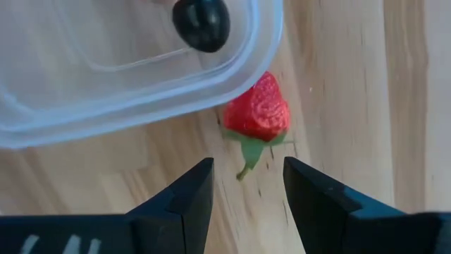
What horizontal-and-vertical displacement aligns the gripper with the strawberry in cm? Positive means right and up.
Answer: 0.2, 2.8
